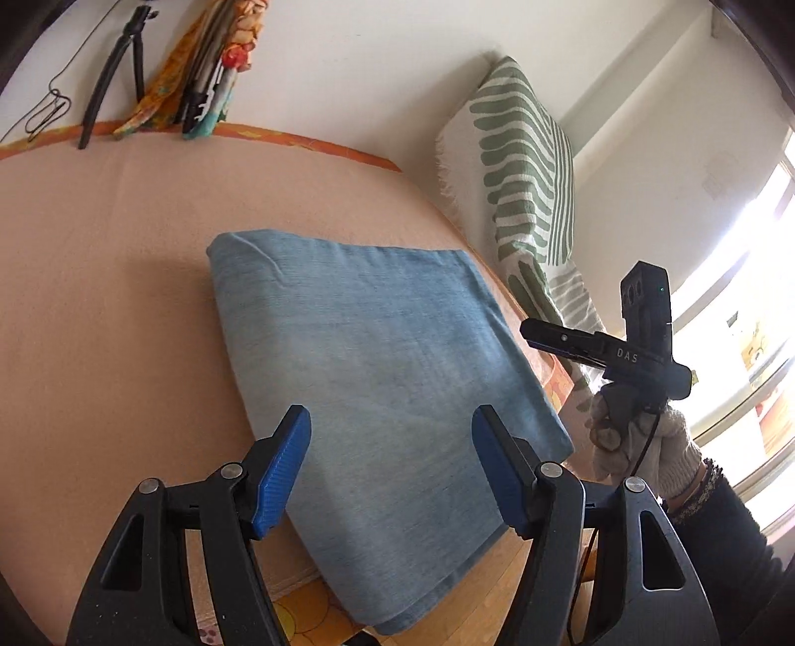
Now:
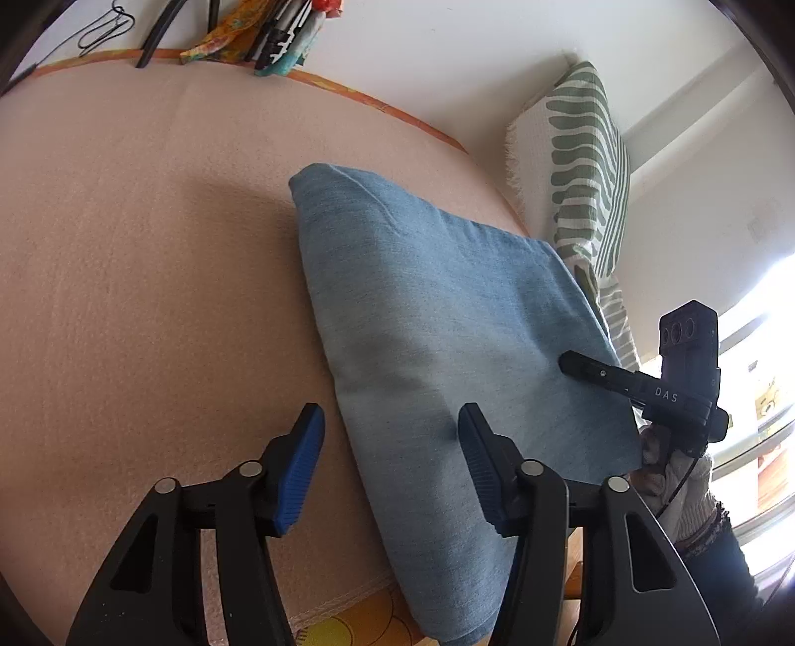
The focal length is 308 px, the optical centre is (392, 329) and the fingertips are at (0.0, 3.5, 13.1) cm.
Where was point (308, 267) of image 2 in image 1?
[222, 323]
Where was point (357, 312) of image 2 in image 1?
[250, 360]
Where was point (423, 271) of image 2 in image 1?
[304, 316]
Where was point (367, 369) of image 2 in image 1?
[265, 401]
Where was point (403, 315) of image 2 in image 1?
[282, 359]
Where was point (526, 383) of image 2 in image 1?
[425, 395]
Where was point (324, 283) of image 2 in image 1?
[229, 336]
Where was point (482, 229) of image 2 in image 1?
[387, 252]
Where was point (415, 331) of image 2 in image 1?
[291, 372]
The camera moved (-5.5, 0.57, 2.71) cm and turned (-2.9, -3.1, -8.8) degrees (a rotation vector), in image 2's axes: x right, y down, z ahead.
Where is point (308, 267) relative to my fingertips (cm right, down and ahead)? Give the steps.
In image 1: (222, 323)
Lens distortion: too large to triangulate
Estimated depth: about 14.7 cm
Right of the camera: about -4.2 cm
Down from the camera: about -3.1 cm
From the fingertips = (right, down, depth) - fingertips = (-4.2, -3.1, 14.7) - (0.0, 3.5, 13.1) = (-4.2, -6.6, 1.6) cm
Would the fingertips close on that exact spot? no
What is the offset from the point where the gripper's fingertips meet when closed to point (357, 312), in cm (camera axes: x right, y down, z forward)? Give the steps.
In image 1: (250, 360)
Lens distortion: too large to triangulate
Estimated depth: about 13.2 cm
Right of the camera = (x - centre x) * depth / focal length = (357 - 392) * 13.2 / 308 = -1.5 cm
Down from the camera = (y - centre y) * depth / focal length = (312 - 329) * 13.2 / 308 = -0.7 cm
From the fingertips = (right, down, depth) - fingertips = (-1.5, -0.7, 13.2) - (0.0, 3.5, 13.1) = (-1.5, -4.2, 0.1) cm
Would the fingertips close on that exact spot? no
